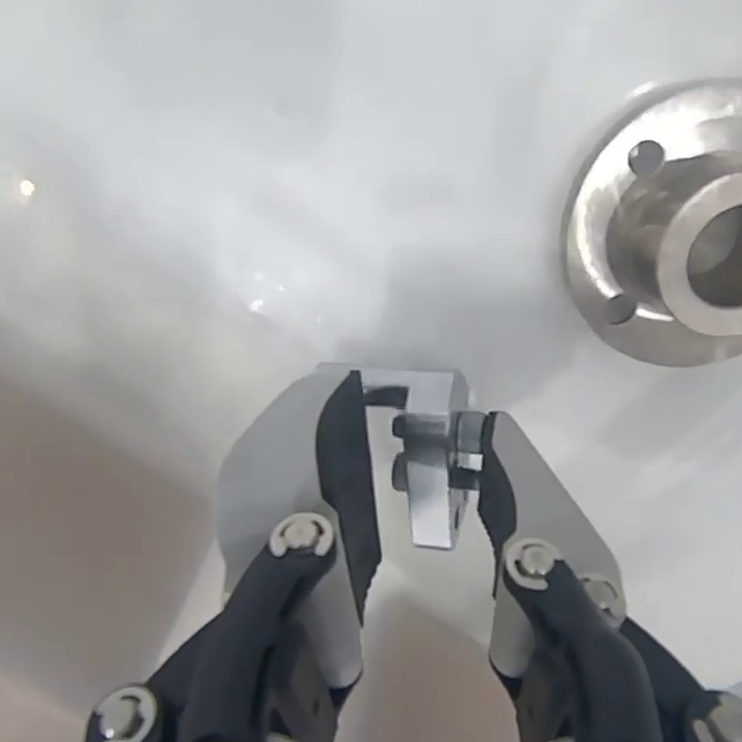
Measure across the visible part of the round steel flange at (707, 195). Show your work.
Actual size ~ 5.8 cm
Opposite edges: (707, 80), (707, 362)
Apparent size = 362 - 80 = 282 px
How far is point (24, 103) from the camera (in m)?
0.110
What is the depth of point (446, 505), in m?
0.130
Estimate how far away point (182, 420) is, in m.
0.146
